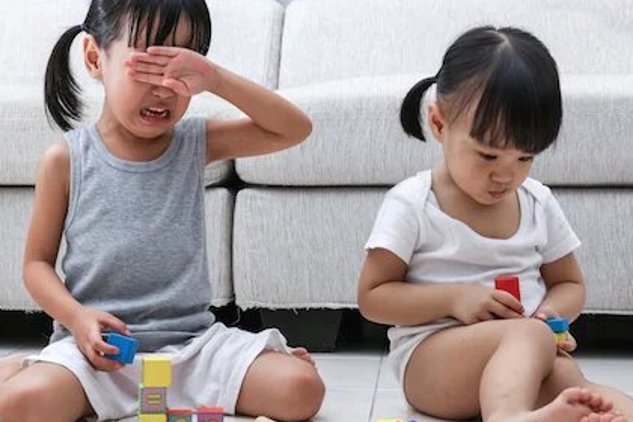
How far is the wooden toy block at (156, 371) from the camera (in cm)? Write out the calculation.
Opposite edges: (156, 354), (156, 387)
Physical span ≈ 3.6 cm
Apparent span = 387 - 354 = 33 px
Focal length ≈ 1280 px
Depth = focal length · physical span / apparent span = 1280 · 3.6 / 33 = 139.6 cm
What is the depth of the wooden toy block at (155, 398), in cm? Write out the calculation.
Opposite edges: (139, 400), (166, 400)
Physical span ≈ 3.0 cm
Apparent span = 166 - 139 = 27 px
Depth = focal length · physical span / apparent span = 1280 · 3.0 / 27 = 142.2 cm
